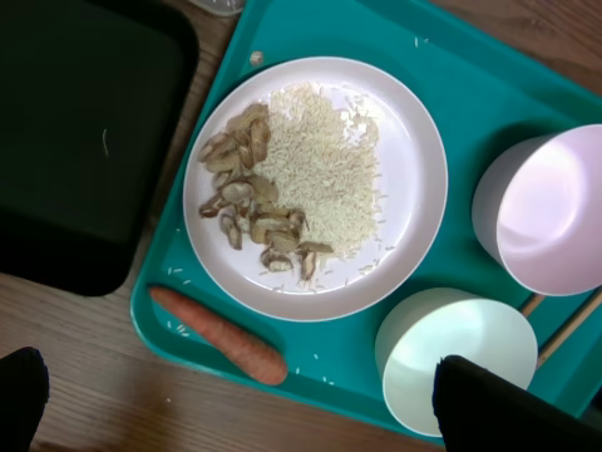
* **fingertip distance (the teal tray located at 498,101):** 0.303 m.
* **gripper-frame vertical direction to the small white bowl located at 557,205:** Down.
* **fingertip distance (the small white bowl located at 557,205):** 0.339 m.
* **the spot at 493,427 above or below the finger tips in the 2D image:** Below.
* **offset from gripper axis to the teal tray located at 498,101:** Right: 0.188 m, up: 0.025 m.
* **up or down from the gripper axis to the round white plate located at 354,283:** Down.
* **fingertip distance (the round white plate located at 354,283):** 0.243 m.
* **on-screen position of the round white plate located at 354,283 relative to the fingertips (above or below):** Above.
